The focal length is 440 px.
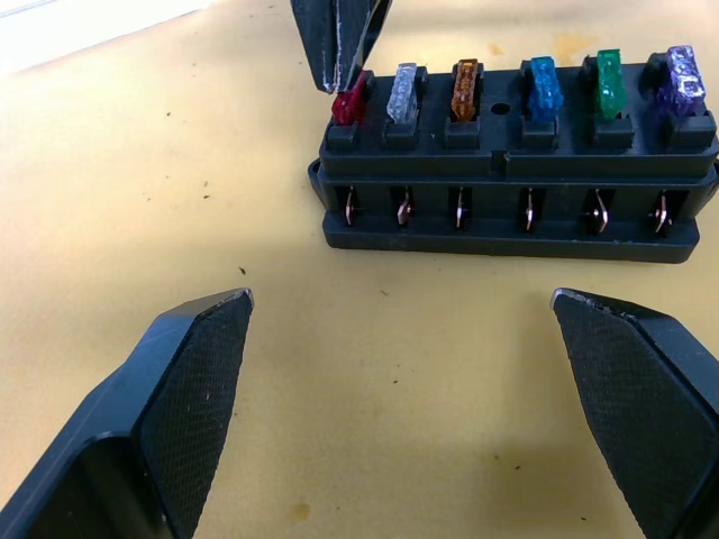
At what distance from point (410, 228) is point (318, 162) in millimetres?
40

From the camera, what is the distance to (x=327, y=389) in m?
0.103

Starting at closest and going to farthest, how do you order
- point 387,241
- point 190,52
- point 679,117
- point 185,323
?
1. point 185,323
2. point 679,117
3. point 387,241
4. point 190,52

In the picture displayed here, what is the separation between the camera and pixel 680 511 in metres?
0.061

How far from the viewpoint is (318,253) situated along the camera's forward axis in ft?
0.418

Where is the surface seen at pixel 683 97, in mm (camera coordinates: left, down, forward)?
(-67, -35, 91)

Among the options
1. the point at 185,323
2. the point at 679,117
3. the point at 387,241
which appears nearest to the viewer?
the point at 185,323

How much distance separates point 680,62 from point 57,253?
178 mm

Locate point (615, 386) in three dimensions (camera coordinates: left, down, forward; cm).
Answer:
(-4.4, 2.1, 7.6)

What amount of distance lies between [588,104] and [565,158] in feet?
0.061

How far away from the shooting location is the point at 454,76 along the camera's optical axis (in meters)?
0.115

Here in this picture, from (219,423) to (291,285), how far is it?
0.050 m

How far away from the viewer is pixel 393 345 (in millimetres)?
107

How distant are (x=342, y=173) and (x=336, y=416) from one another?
5.9 cm

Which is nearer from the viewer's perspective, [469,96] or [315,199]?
[469,96]

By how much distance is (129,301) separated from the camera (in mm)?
125

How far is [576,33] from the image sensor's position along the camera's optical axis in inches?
6.69

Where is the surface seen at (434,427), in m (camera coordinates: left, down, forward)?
(-0.016, 0.035, 0.095)

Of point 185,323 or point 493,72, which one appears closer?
point 185,323

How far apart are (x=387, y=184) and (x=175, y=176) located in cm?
8.3

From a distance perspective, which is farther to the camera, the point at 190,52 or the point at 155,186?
the point at 190,52

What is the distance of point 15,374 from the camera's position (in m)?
0.116

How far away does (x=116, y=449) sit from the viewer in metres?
0.054
